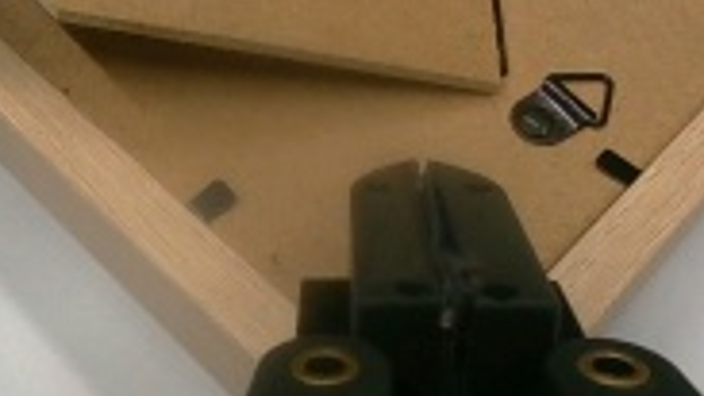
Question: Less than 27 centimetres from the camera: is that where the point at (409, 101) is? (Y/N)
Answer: Y

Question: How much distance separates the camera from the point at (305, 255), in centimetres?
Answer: 10.0

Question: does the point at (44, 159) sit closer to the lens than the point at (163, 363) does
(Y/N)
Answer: Y

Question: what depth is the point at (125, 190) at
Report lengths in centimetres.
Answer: 10.0

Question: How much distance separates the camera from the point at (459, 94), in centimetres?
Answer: 12.3

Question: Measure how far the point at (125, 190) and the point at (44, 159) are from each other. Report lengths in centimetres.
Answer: 1.4

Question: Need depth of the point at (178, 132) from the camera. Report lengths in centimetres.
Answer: 11.4

